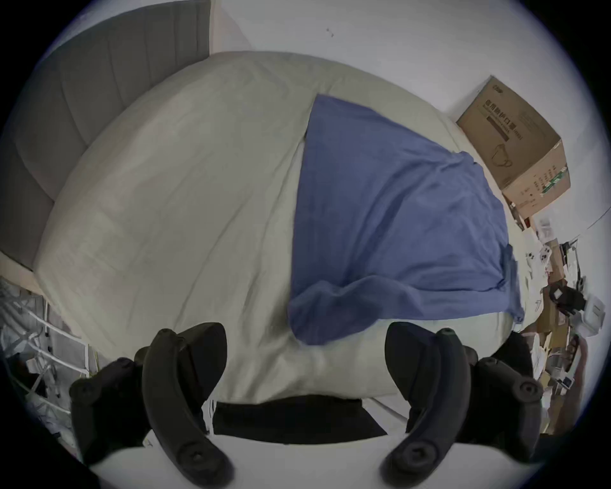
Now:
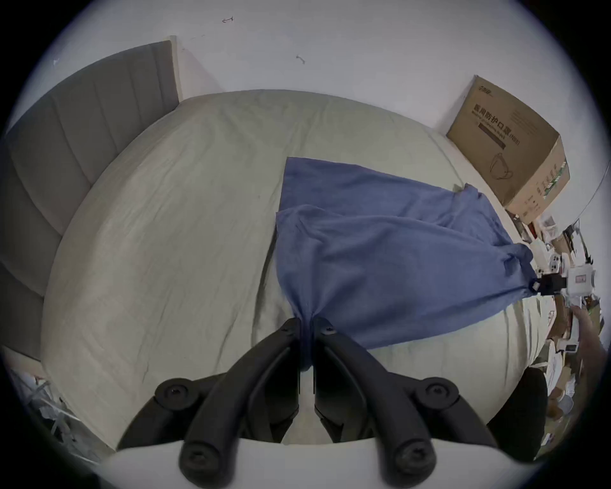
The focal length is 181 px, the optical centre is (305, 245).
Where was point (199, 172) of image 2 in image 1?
[242, 93]
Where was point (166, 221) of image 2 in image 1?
[214, 116]
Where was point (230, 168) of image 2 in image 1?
[270, 93]
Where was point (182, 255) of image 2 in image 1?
[229, 134]
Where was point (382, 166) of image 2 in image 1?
[392, 118]
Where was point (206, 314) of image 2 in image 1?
[245, 167]
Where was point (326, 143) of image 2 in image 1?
[347, 94]
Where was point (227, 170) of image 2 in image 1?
[267, 94]
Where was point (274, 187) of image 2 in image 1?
[306, 108]
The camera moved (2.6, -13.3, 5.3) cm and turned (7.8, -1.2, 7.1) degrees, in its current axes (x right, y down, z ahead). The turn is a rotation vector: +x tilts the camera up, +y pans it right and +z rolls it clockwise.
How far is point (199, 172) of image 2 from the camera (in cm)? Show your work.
Match in image 1: (242, 93)
Lens distortion: too large to triangulate
Depth ≈ 26.9 cm
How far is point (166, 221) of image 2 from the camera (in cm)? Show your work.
Match in image 1: (214, 116)
Lens distortion: too large to triangulate
Depth ≈ 21.3 cm
